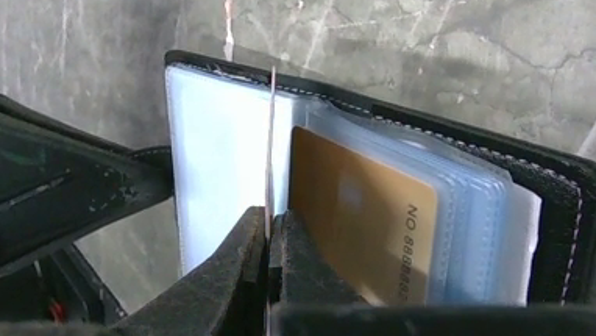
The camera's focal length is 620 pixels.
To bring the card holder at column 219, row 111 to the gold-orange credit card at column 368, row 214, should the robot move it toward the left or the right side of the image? Right.
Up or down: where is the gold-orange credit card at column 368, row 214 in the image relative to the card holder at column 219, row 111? Down.
